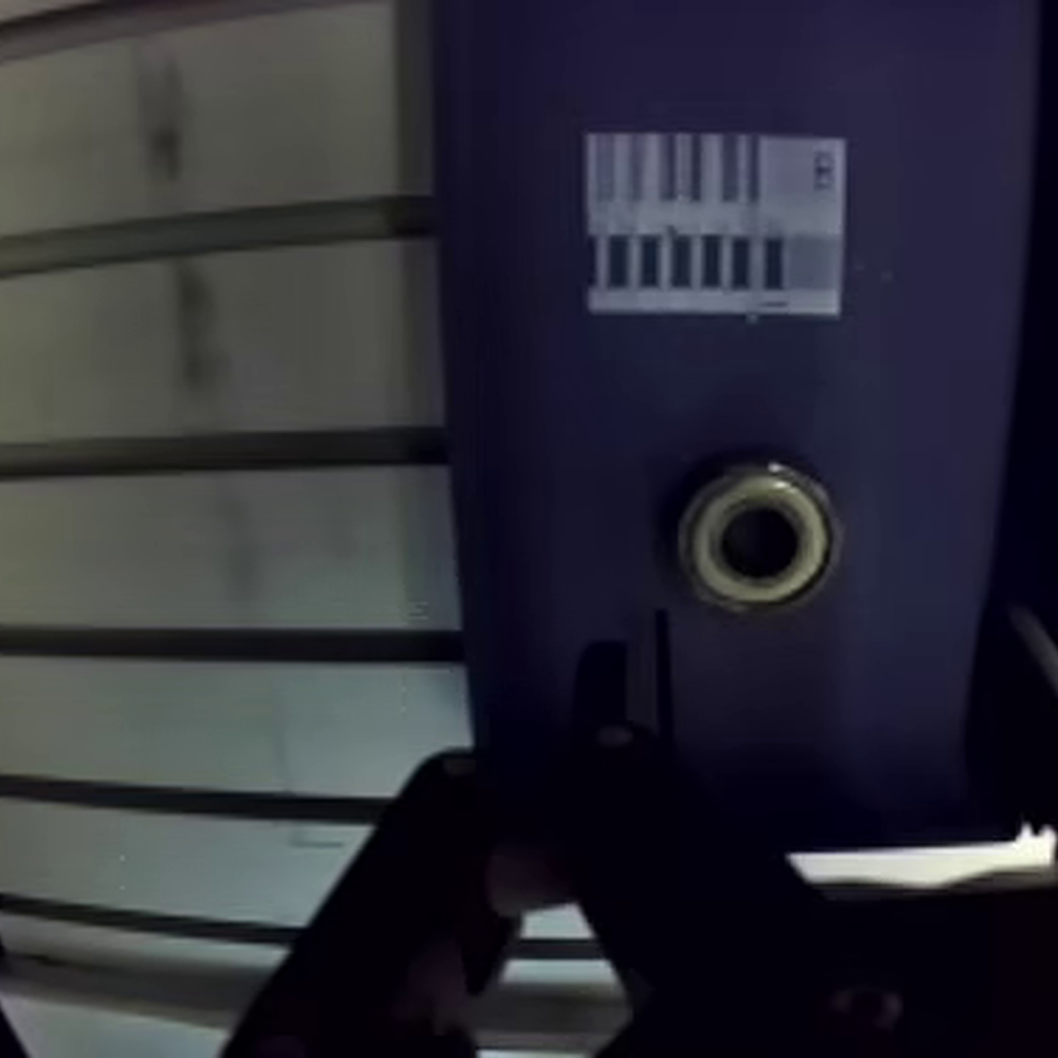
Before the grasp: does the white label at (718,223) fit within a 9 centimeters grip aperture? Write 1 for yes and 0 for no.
1

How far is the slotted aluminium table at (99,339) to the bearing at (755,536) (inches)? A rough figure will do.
6 inches

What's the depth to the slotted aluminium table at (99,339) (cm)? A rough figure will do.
22 centimeters

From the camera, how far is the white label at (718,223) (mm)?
204 millimeters

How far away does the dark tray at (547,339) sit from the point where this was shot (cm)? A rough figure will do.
21 centimeters

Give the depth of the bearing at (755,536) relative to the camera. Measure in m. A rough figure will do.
0.23 meters

